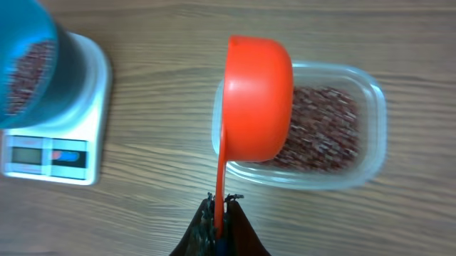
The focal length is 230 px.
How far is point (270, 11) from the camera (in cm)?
31.9
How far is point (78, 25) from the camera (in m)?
0.381
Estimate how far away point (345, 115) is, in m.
0.244
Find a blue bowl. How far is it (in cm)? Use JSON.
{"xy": [29, 28], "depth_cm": 31.9}
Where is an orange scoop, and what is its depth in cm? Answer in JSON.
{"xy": [258, 70], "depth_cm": 8.9}
